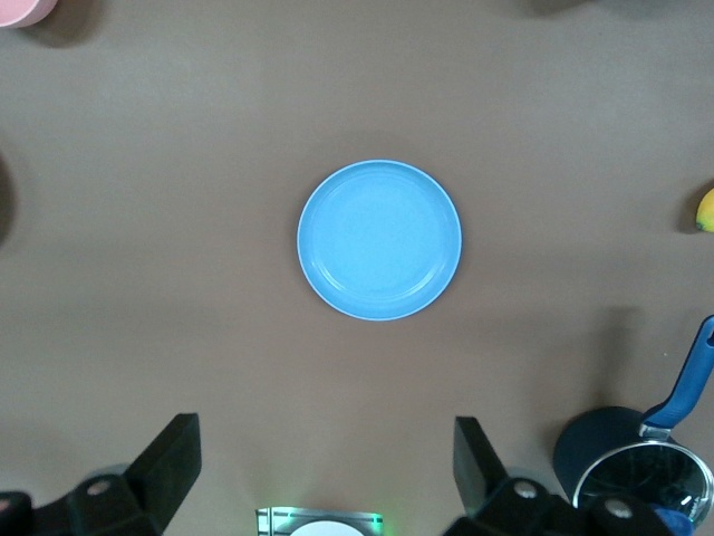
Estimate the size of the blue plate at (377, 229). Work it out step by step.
Physical span ≈ 19.8 cm
Edges: (298, 240), (461, 240)
Span in pixels = 461 - 298 = 163 px
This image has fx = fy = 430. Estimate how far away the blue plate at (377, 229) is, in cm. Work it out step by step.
Distance = focal length · physical span / span in pixels = 430 · 19.8 / 163 = 52.2 cm
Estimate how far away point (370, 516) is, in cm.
65.5
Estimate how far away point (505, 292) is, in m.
0.553
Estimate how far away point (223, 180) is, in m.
0.526
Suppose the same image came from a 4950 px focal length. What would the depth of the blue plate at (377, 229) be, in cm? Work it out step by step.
Distance = focal length · physical span / span in pixels = 4950 · 19.8 / 163 = 601.3 cm
